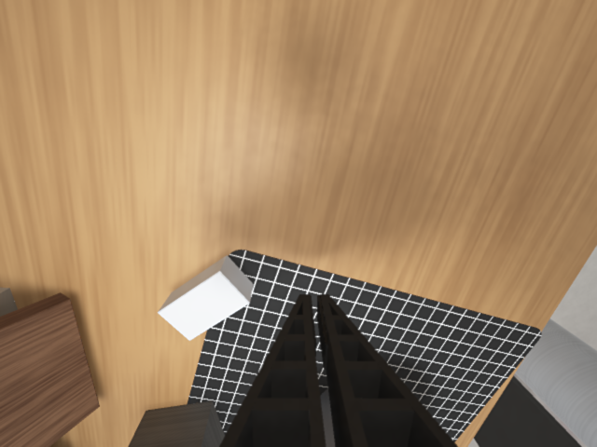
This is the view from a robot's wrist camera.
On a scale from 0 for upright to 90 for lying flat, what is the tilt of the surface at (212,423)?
~1 deg
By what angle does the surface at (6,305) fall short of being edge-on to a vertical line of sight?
~0 deg
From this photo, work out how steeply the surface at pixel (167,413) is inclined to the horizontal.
~90 deg
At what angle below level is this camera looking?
~70 deg
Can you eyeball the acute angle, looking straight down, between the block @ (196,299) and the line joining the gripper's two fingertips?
~35 deg
